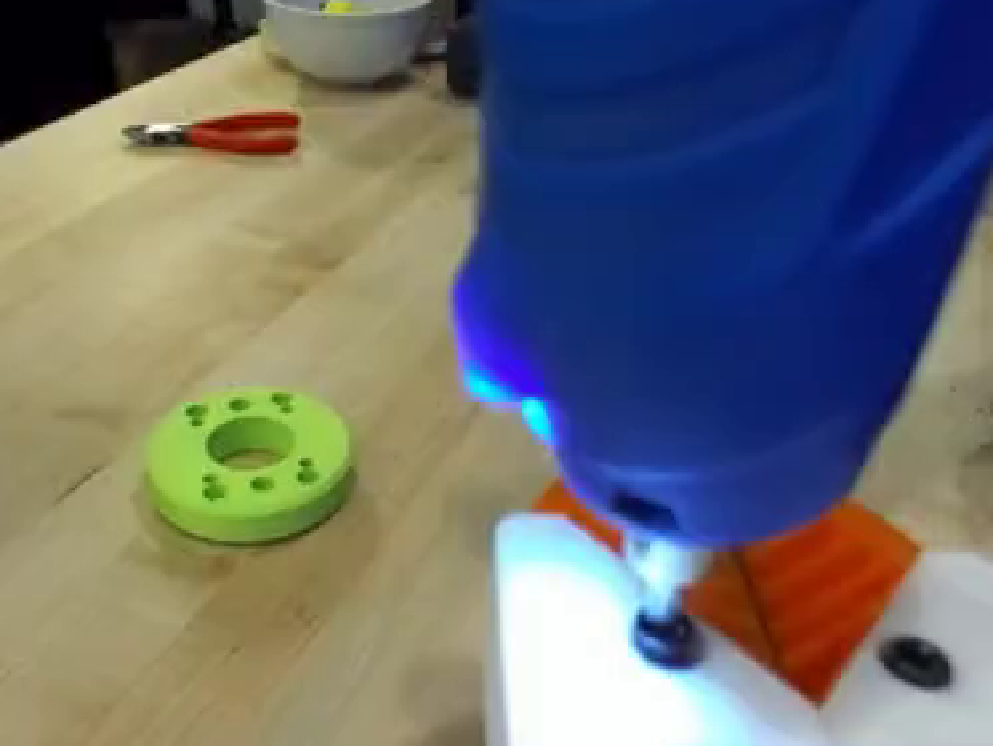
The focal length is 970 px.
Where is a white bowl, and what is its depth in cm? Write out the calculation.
Pixel: (344, 19)
Opposite edges: (262, 26), (427, 26)
Span in the image = 427 - 262 = 165 px
Real span ≈ 14.2 cm
Distance from the camera = focal length · real span / span in the image = 970 · 14.2 / 165 = 83.5 cm
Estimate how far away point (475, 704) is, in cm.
34.2
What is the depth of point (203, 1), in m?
2.30
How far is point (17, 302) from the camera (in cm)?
55.0
